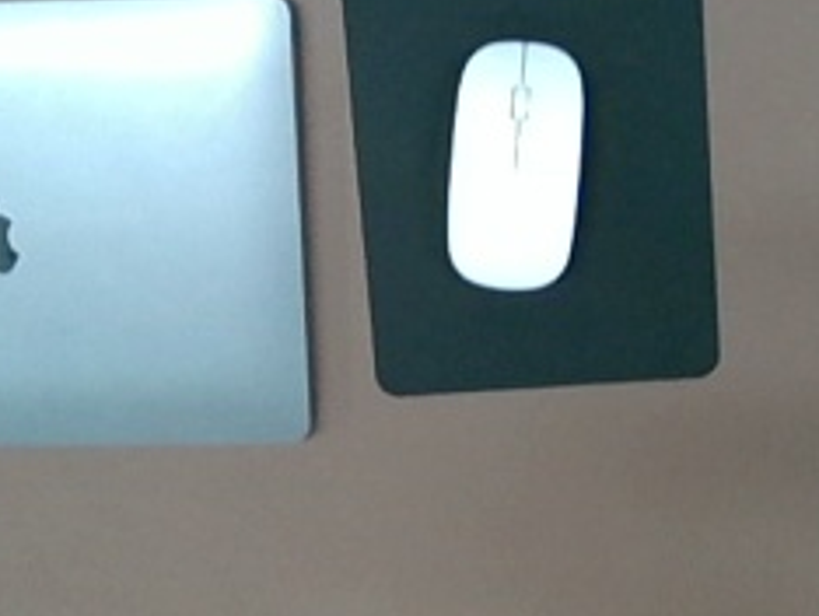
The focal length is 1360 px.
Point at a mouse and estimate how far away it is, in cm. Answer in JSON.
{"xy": [516, 120], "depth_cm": 61.8}
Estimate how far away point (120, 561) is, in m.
0.676
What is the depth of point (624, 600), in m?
0.669
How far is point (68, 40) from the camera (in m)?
0.623
